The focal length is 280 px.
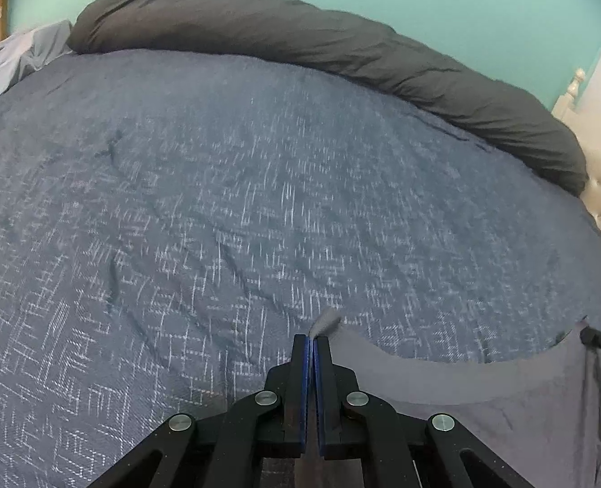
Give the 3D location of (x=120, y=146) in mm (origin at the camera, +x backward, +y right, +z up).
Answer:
(-225, -179, 102)

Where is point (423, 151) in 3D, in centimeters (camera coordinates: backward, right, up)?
(-40.7, 19.7, 15.5)

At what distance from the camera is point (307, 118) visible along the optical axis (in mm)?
352

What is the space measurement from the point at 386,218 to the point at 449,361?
13.5 centimetres

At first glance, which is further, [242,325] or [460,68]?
[460,68]

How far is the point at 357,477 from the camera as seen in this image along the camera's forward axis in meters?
0.101

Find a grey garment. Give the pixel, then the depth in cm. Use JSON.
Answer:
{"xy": [466, 395], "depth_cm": 13.7}

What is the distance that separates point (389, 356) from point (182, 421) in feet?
0.420

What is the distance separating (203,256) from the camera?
0.165 meters

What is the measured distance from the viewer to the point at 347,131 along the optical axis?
0.360 metres

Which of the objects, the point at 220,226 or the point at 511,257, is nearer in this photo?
the point at 220,226

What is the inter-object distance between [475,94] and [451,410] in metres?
0.795

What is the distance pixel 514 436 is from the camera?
12.1 centimetres

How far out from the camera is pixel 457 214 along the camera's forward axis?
0.297 meters

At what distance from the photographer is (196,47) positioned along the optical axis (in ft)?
1.660

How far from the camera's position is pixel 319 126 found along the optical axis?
1.133 feet

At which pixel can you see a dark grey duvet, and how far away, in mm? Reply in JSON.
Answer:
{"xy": [353, 61], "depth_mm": 542}

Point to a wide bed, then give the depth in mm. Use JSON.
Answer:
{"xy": [218, 214], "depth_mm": 194}

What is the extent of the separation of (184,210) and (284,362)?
12.5cm
